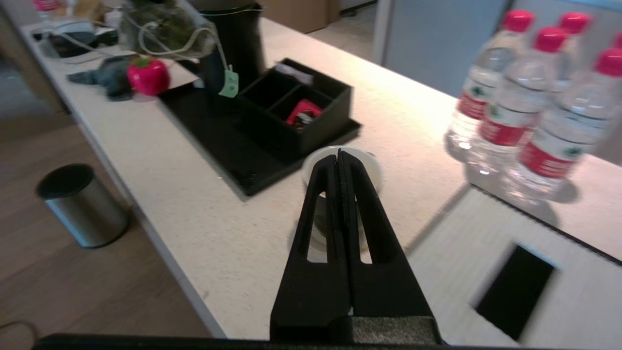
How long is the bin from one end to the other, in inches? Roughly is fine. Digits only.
16
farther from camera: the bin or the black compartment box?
bin
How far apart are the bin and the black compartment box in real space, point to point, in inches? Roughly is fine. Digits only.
50
